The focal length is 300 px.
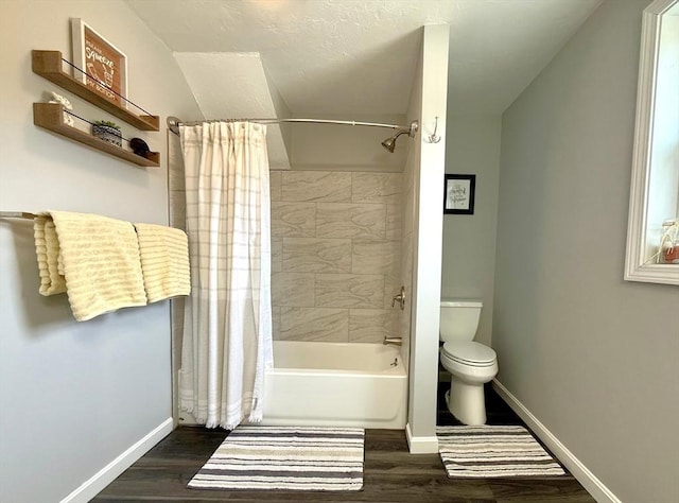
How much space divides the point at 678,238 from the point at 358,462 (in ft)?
5.74

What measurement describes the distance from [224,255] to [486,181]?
2153 mm

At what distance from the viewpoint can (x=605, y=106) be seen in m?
1.41

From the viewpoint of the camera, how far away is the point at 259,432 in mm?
1846

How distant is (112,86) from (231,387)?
5.42 feet

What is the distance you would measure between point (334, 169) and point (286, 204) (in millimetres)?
510

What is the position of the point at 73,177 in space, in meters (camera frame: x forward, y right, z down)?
(1.24, -1.09, -0.30)

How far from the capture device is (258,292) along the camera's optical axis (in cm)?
179

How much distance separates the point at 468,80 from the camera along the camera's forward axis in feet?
6.76

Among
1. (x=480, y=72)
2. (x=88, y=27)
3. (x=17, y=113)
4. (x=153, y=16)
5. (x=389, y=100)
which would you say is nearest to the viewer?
(x=17, y=113)

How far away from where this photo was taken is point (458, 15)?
1.50 m

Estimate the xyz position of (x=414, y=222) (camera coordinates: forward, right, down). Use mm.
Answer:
(1730, 429, -167)

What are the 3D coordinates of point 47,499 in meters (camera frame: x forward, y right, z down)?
(1.17, -1.13, 0.96)

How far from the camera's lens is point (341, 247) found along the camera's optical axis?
2.61m

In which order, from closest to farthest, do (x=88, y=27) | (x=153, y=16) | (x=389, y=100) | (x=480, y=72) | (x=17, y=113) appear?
(x=17, y=113)
(x=88, y=27)
(x=153, y=16)
(x=480, y=72)
(x=389, y=100)

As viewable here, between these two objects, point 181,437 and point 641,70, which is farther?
point 181,437

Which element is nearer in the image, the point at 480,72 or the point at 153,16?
the point at 153,16

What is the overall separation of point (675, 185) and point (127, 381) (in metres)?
2.61

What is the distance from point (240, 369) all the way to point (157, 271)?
73cm

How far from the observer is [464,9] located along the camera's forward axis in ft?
4.78

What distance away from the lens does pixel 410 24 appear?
1559 mm

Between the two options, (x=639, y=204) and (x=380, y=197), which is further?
(x=380, y=197)

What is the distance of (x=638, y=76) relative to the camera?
4.08 ft
